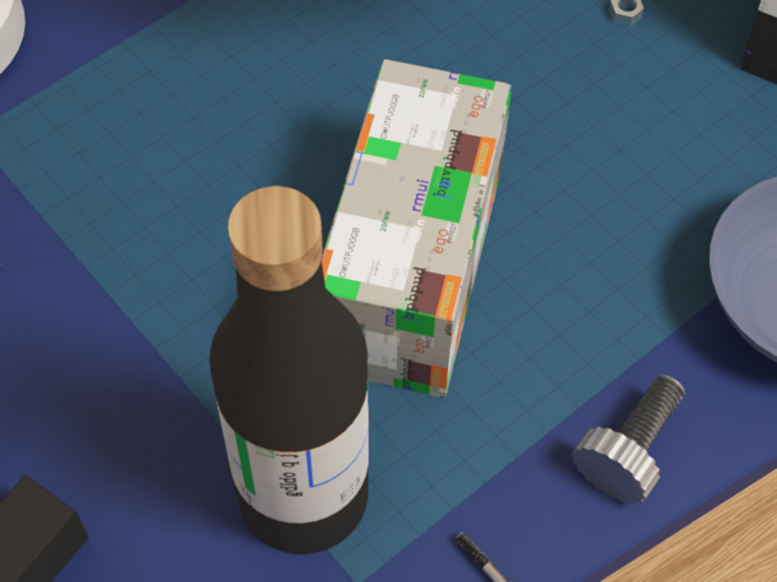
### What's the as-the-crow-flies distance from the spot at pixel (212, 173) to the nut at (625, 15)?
0.243 m.

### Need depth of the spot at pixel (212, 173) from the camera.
0.769 m.

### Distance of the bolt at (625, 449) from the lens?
0.653 m.

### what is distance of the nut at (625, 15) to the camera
0.813 m.

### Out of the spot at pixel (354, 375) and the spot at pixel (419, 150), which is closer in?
The spot at pixel (354, 375).

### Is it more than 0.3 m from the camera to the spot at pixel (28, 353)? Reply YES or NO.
YES.

